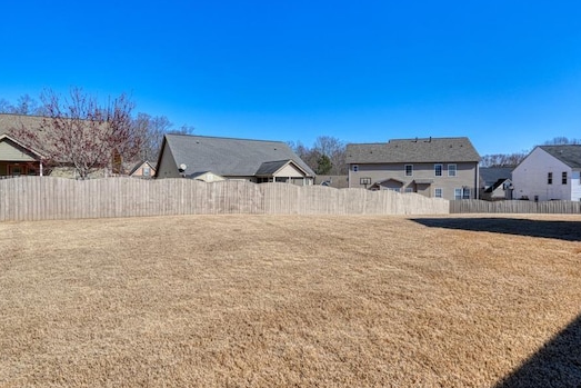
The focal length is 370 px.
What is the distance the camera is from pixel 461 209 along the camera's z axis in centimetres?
2496

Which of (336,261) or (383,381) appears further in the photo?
(336,261)

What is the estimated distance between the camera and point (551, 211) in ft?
74.0

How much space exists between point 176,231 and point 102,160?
34.2ft

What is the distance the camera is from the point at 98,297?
403 cm

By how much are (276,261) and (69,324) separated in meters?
2.95

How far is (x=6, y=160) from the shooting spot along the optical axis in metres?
16.6

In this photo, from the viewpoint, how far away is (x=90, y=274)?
4.95m

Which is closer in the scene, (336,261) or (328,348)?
(328,348)

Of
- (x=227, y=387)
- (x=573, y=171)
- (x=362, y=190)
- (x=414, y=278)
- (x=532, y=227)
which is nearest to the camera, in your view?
(x=227, y=387)

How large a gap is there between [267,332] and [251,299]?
33.0 inches

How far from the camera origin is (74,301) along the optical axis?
12.8 feet

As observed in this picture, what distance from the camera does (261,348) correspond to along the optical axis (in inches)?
114

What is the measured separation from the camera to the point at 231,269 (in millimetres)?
5182

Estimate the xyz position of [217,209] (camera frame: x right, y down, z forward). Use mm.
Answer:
(-2991, 635, 14785)

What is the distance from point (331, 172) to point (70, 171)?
43240mm

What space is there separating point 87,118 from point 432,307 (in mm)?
18459

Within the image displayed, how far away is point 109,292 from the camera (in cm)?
418

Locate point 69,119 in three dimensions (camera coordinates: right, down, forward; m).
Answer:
(-10.55, -3.54, 16.84)

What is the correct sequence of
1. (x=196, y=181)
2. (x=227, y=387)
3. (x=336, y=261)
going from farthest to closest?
(x=196, y=181), (x=336, y=261), (x=227, y=387)

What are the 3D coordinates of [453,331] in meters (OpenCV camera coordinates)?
(1.35, 1.15, 3.18)

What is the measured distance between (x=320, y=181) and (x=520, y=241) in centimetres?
3730

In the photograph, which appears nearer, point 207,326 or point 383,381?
point 383,381
